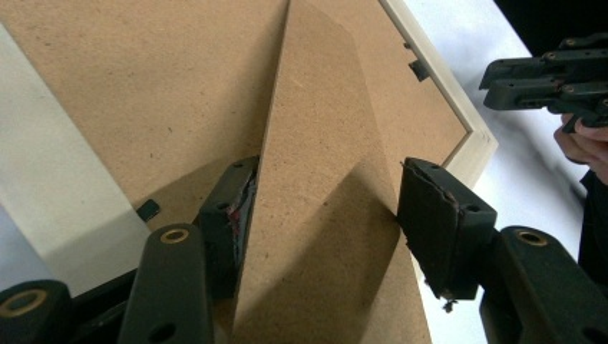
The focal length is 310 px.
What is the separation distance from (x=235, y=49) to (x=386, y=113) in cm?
9.0

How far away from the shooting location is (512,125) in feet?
1.037

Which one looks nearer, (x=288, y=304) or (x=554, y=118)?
(x=288, y=304)

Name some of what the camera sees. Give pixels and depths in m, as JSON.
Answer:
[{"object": "fold-out stand", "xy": [323, 187], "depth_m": 0.094}]

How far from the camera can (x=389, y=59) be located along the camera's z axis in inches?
7.81

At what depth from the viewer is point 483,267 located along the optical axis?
71 mm

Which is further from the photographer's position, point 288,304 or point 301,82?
point 301,82

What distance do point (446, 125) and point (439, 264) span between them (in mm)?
155

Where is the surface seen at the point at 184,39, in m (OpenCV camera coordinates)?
(-0.044, -0.048, 0.112)

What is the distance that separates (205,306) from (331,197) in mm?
52

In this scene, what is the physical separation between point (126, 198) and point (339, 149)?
0.219 feet

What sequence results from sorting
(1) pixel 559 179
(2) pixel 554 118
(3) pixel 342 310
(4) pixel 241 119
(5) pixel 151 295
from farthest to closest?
1. (2) pixel 554 118
2. (1) pixel 559 179
3. (4) pixel 241 119
4. (3) pixel 342 310
5. (5) pixel 151 295

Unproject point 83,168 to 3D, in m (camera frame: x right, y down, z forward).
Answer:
(-0.063, -0.001, 0.088)

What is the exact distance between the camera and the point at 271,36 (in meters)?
0.152

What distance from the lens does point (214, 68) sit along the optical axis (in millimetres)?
118

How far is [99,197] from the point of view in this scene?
0.089 metres

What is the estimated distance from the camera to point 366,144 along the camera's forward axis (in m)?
0.123

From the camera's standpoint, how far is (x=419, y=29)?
229 millimetres
